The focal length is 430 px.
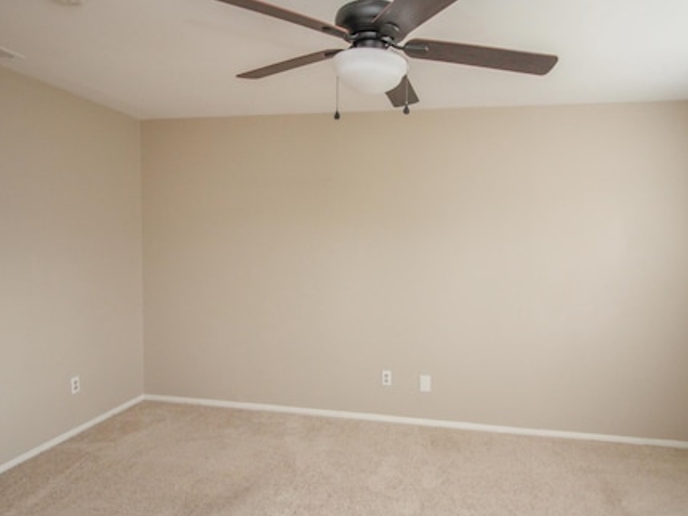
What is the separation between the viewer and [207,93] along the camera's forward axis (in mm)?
3033

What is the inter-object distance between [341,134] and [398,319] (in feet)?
5.02

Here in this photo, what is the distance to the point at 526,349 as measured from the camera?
3.19 metres

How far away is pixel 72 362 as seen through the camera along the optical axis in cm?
322

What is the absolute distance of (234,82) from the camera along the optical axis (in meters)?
2.79

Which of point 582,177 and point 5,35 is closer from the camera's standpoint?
point 5,35

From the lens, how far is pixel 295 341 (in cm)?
359

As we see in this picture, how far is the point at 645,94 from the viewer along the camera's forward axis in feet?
9.27

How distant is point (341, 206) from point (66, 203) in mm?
1972

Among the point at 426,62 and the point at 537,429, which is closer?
the point at 426,62

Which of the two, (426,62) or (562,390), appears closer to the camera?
(426,62)

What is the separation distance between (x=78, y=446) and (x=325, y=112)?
299cm

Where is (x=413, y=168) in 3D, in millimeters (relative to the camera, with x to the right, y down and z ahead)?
(541, -691, 3340)

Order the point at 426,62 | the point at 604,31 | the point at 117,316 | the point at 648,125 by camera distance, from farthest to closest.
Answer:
1. the point at 117,316
2. the point at 648,125
3. the point at 426,62
4. the point at 604,31

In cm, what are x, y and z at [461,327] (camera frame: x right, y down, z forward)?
(90, 53, 330)

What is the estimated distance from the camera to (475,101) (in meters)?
3.08

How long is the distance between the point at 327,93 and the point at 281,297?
5.34ft

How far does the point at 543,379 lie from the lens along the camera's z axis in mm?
3172

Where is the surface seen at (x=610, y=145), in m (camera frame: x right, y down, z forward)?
(1.90, -0.79, 3.03)

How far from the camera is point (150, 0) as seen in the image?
1.84m

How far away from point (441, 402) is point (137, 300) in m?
2.71

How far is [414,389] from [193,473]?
1.67 metres

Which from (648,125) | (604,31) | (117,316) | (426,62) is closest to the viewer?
(604,31)
